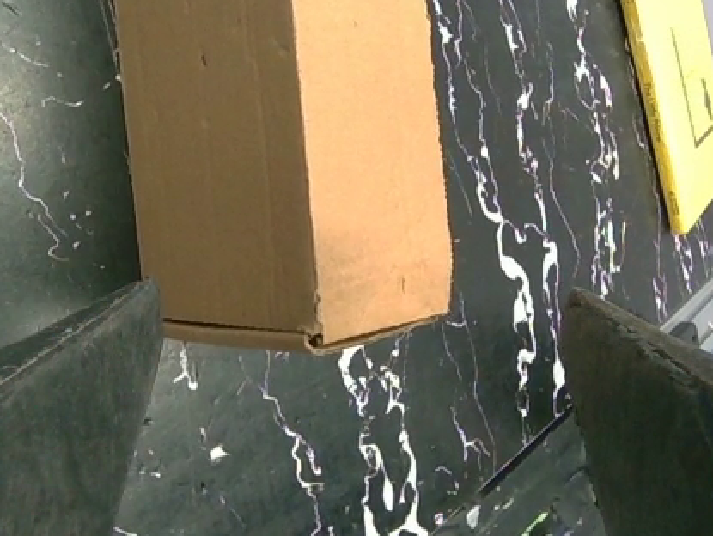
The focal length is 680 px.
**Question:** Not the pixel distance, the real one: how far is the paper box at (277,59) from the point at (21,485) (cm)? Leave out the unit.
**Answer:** 11.7

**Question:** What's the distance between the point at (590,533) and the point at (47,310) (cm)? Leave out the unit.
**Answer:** 38.9

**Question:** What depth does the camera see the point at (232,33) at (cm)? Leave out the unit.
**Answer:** 18.4

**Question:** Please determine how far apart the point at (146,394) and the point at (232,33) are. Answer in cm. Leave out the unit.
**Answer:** 10.0

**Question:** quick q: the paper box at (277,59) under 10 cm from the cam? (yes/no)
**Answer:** no

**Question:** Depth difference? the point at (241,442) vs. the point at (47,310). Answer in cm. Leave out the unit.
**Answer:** 5.1

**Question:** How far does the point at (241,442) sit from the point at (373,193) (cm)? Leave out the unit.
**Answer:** 13.0

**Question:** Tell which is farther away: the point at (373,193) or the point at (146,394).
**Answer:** point at (373,193)

